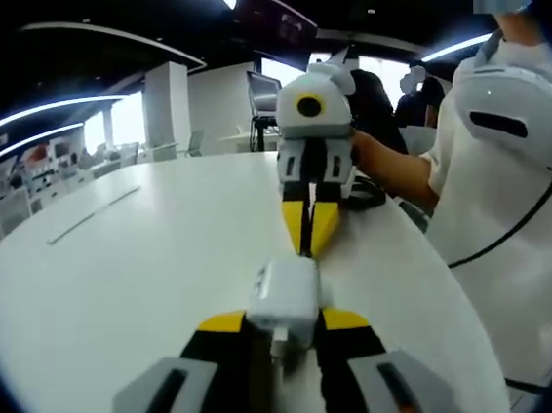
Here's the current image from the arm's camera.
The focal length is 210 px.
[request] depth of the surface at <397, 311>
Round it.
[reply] 11 centimeters.
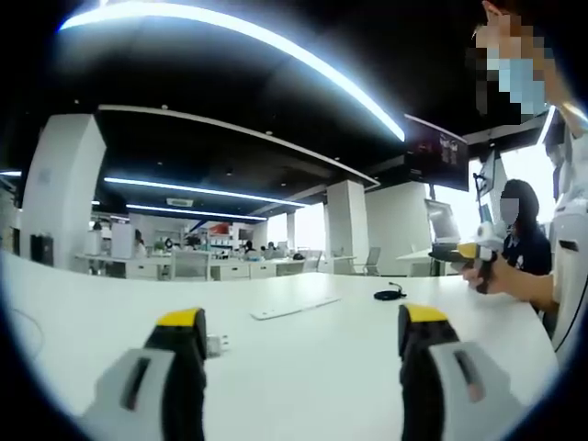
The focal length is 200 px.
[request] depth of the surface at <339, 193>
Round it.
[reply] 473 centimeters.
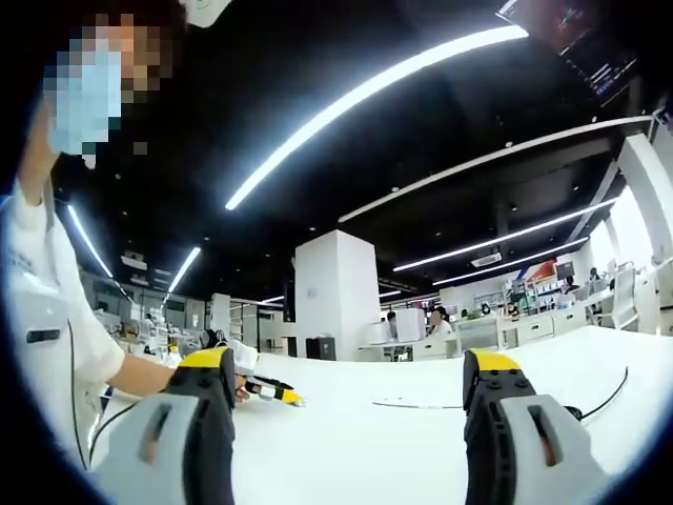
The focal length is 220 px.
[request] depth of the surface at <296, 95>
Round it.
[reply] 160 centimeters.
